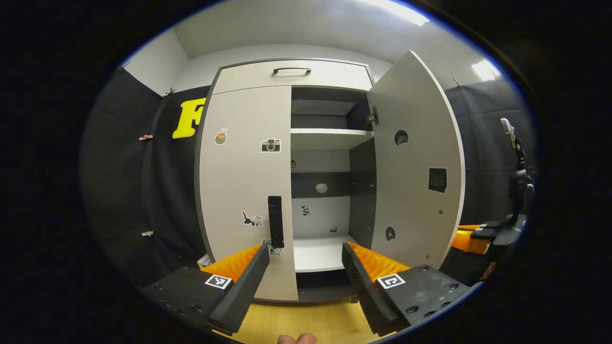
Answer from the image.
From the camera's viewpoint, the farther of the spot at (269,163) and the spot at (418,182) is the spot at (269,163).
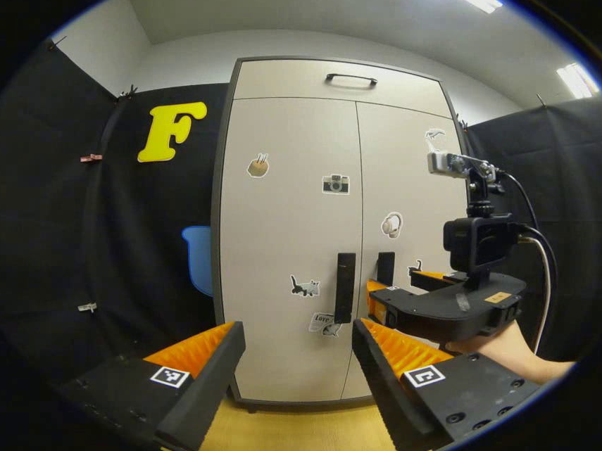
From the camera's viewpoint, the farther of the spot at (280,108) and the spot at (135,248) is the spot at (135,248).
